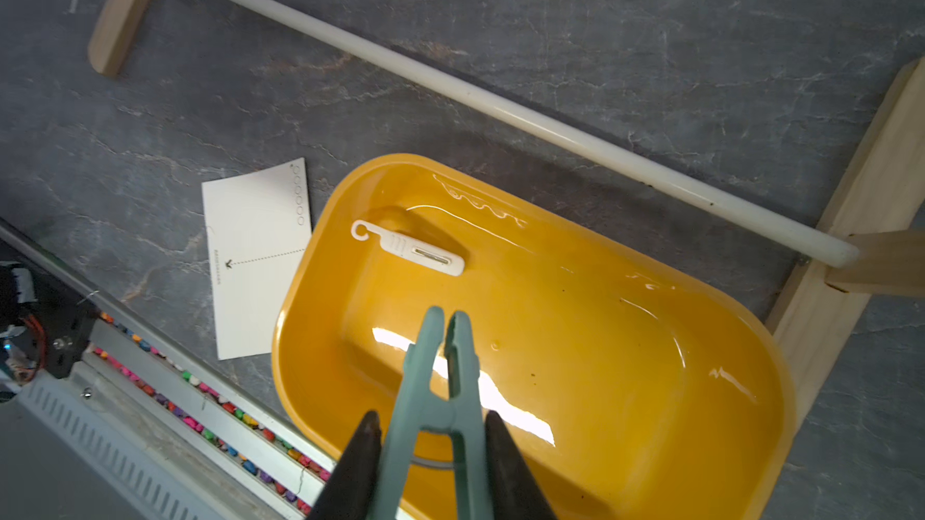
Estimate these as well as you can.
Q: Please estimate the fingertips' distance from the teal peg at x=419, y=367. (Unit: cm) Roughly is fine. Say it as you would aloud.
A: Two centimetres.
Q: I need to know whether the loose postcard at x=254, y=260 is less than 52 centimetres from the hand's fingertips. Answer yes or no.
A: Yes.
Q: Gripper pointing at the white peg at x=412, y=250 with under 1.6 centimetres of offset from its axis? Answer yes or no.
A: No.
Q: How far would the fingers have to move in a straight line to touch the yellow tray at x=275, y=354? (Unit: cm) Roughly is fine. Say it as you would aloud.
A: Fourteen centimetres.
